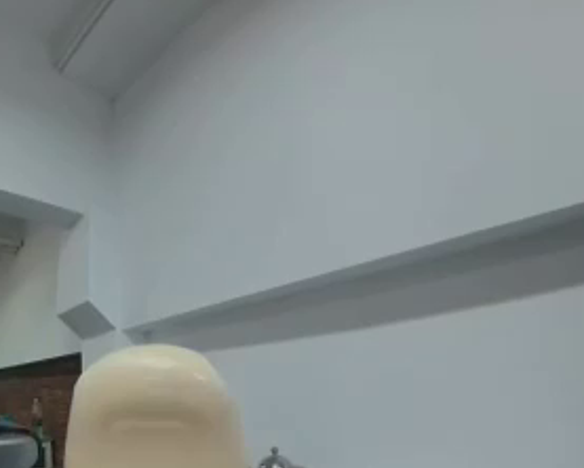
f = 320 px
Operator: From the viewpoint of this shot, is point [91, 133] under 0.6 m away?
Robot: no
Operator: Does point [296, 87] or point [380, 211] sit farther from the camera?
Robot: point [296, 87]
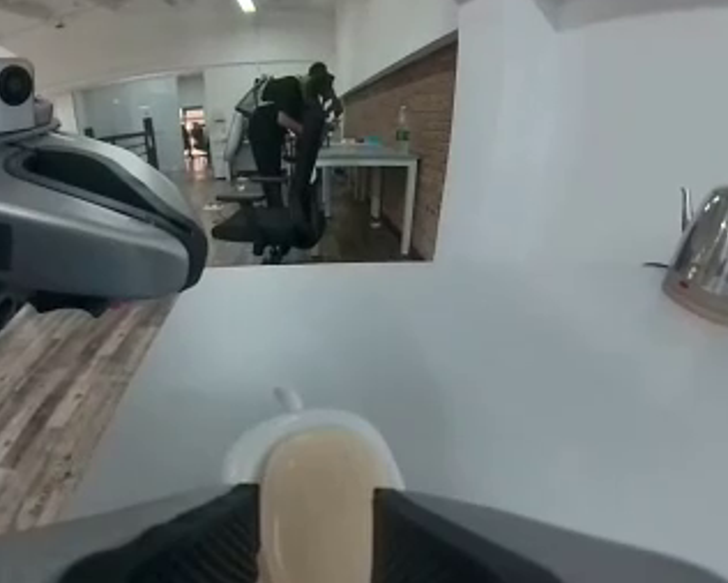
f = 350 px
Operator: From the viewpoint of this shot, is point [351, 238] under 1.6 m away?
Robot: no
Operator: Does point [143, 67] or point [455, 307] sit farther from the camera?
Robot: point [143, 67]
